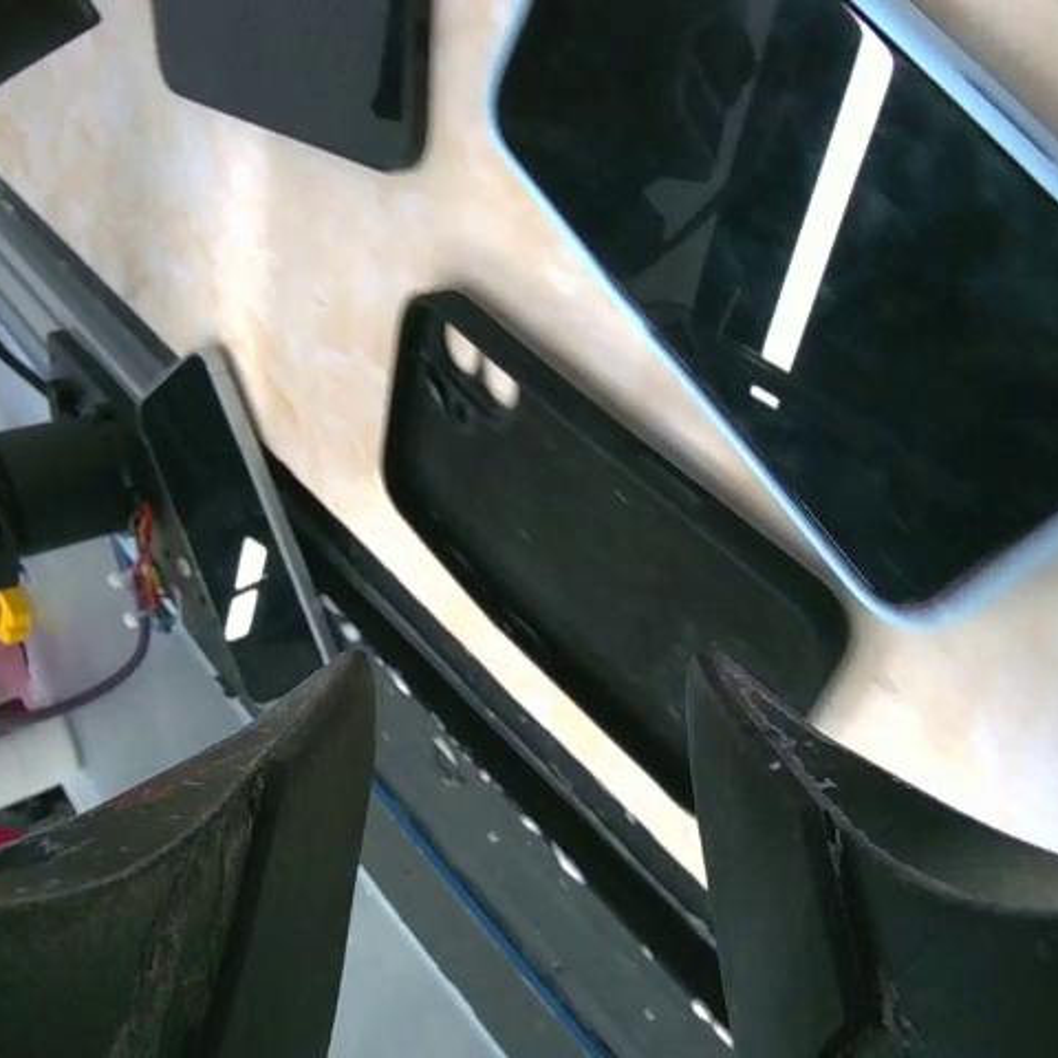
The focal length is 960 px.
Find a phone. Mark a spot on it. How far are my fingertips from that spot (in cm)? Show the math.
Where the fingertips would meet: pixel (532, 667), depth ≈ 14.9 cm
Phone: pixel (951, 342), depth ≈ 15.2 cm
Ahead = object depth - fingertip depth = 15.2 - 14.9 = 0.3 cm
Right of the fingertips ≈ 6.7 cm
Down from the fingertips ≈ -5.1 cm
Distance = √(ahead² + right² + down²) = √(0.3² + 6.7² + (-5.1)²) = 8.4 cm
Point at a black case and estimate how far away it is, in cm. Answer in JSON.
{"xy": [624, 578], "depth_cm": 23.7}
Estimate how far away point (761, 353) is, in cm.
17.9
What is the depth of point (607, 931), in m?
0.295
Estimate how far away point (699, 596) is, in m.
0.220
